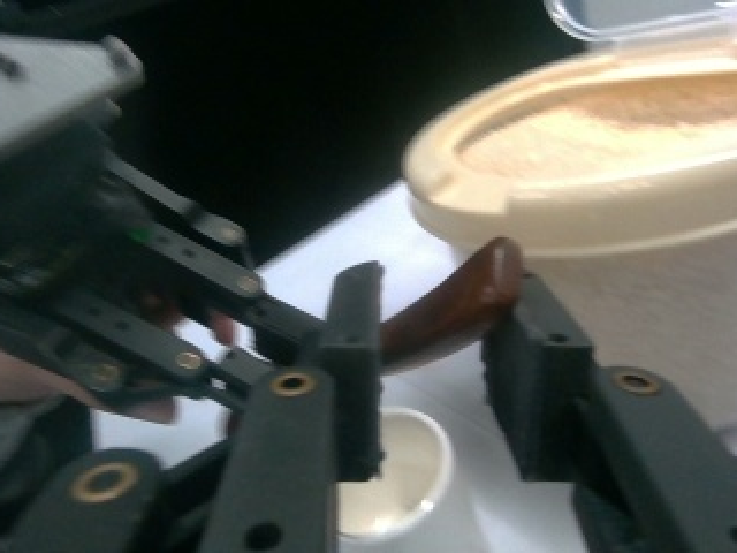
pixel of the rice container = [682, 231]
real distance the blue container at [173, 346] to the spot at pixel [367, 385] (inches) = not in the image
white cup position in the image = [401, 473]
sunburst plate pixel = not in this picture
